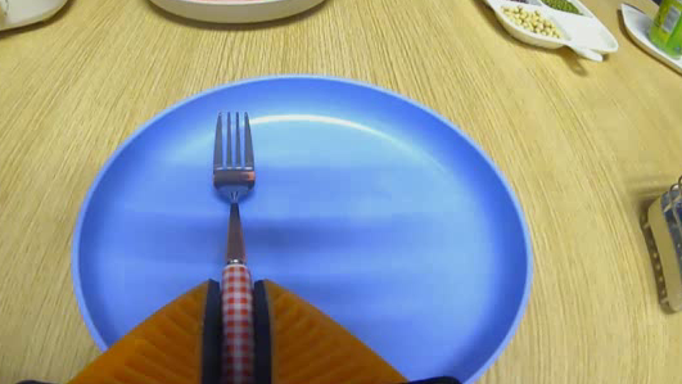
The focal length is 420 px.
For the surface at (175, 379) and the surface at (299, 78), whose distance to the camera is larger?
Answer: the surface at (299, 78)
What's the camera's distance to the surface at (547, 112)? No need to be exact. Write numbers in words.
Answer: thirty centimetres
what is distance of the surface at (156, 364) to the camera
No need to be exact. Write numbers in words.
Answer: nine centimetres
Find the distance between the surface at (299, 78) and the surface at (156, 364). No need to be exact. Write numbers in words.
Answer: nineteen centimetres
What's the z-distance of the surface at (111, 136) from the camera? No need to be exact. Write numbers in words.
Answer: twenty-two centimetres
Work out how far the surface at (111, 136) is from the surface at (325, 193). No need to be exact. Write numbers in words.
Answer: thirteen centimetres
